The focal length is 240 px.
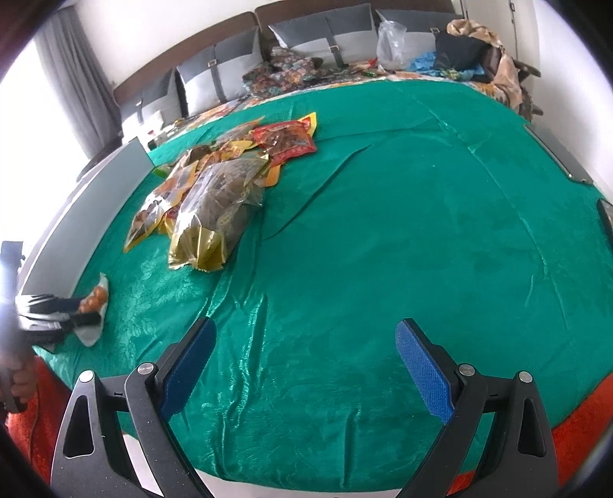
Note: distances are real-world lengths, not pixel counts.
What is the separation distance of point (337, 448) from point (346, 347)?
0.06m

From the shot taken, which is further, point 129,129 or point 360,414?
point 129,129

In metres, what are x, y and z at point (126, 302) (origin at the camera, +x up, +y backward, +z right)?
(-0.053, -0.200, -0.193)

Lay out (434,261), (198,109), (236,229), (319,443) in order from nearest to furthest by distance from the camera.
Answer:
(319,443)
(434,261)
(236,229)
(198,109)

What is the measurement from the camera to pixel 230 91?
3.371 ft

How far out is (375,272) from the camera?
0.501ft

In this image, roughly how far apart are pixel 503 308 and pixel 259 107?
24.17 inches

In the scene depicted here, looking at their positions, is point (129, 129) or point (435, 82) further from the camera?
point (129, 129)

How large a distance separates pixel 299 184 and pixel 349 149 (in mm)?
83

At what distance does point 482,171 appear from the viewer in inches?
7.30

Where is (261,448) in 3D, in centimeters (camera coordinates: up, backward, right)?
(-11.0, -9.8, -2.4)

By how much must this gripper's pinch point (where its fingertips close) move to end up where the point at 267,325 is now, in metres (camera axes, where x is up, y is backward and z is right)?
(-0.010, -0.020, -0.024)

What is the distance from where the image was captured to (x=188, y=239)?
0.17 metres

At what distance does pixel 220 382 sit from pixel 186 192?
0.19 meters

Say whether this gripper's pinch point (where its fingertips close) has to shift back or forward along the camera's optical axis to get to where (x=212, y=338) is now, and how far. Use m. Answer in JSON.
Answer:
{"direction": "back", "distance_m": 0.023}

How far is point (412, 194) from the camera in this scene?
0.19m

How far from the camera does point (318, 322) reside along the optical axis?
0.465ft

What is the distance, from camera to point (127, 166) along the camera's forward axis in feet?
1.26

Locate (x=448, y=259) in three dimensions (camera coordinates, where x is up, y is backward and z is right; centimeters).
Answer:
(-0.4, -14.2, 10.0)

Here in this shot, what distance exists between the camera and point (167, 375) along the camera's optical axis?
0.06 meters

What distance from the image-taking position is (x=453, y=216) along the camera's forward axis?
0.533ft

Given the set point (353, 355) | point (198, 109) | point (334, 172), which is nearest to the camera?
point (353, 355)

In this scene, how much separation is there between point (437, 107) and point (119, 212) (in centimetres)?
64.2

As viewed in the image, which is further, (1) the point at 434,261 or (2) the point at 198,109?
(2) the point at 198,109

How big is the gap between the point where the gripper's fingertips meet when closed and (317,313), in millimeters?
18

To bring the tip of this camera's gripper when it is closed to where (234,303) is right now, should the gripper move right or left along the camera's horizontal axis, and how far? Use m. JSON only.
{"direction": "left", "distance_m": 0.052}

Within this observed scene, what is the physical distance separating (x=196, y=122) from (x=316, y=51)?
0.72 metres
